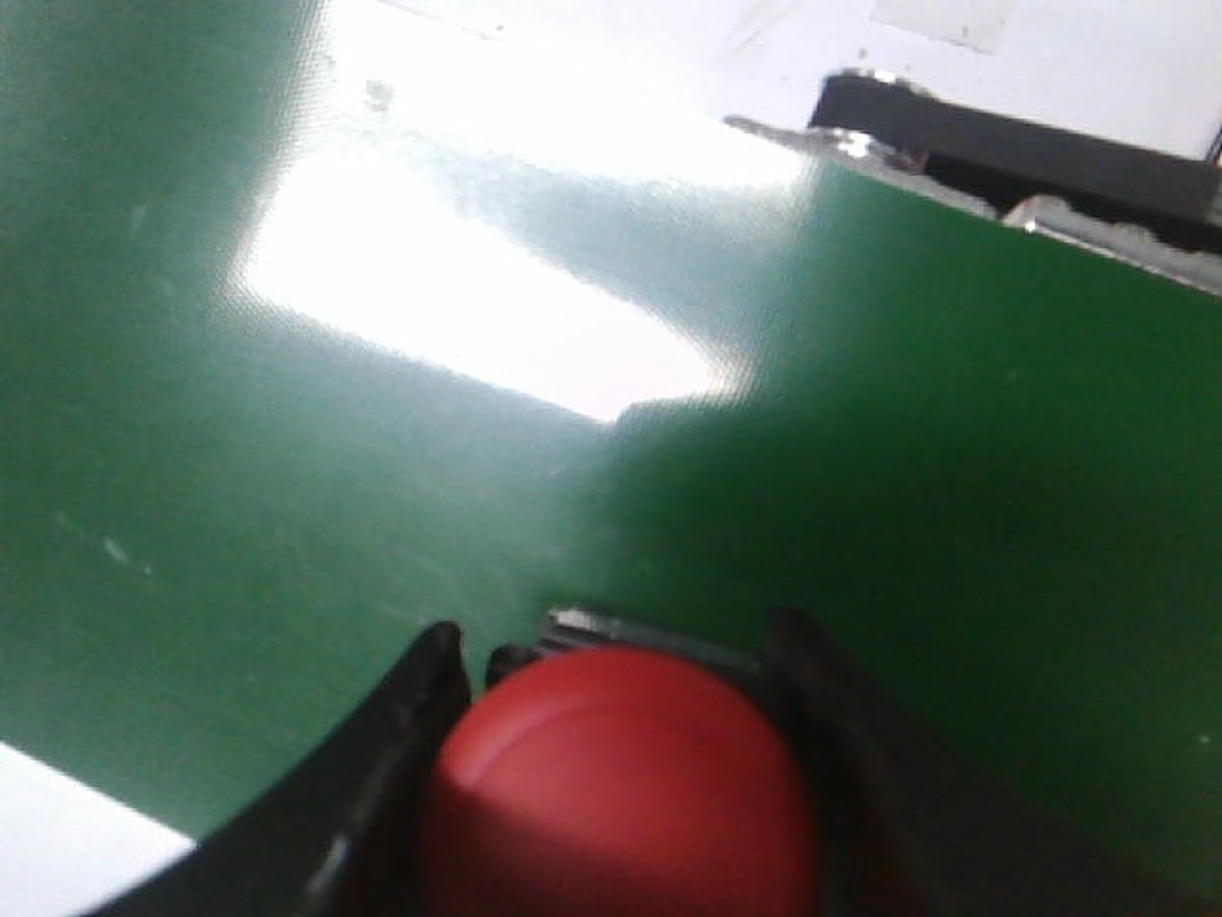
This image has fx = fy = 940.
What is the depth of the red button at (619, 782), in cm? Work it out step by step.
Actual size ≈ 3.5 cm
Edges: (432, 782), (802, 782)
Size in the image = 802 - 432 = 370 px
Distance from the camera = focal length · actual size / size in the image = 940 · 3.5 / 370 = 8.9 cm
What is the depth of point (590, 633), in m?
0.16
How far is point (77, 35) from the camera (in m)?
0.17
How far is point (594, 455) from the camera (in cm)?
16.1
